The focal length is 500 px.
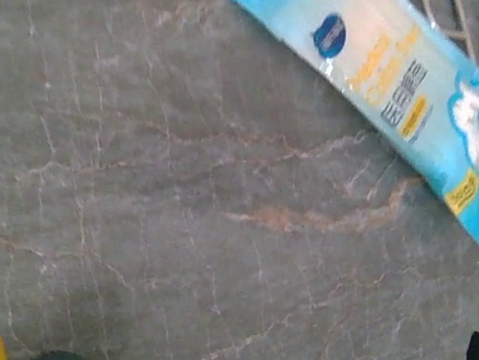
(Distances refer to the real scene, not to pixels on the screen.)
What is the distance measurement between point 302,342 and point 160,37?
138mm

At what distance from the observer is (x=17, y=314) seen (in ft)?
0.505

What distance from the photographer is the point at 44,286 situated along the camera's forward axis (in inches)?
6.27

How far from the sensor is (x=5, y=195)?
6.19 inches

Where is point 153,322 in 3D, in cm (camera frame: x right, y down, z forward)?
(-3.1, 5.1, 17.7)

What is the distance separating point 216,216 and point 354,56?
0.337 ft

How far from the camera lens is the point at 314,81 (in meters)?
0.234

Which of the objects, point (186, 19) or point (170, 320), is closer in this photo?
point (170, 320)

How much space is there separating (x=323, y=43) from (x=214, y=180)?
0.084m

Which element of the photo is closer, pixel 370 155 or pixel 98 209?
pixel 98 209

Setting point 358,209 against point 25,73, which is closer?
point 25,73

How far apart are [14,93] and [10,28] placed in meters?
0.023

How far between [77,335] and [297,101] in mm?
135

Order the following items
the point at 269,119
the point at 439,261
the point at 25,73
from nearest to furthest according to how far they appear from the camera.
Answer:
1. the point at 25,73
2. the point at 269,119
3. the point at 439,261

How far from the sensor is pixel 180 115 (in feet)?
0.637

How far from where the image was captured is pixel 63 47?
0.571ft

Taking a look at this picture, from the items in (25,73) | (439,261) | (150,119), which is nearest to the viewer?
(25,73)

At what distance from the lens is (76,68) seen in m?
0.175

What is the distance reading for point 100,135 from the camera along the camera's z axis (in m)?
0.177

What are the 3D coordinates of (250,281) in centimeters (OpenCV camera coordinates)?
(0.4, 4.1, 20.0)

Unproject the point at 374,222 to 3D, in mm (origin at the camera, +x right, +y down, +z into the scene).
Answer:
(65, 20, 241)

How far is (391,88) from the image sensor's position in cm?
24.0
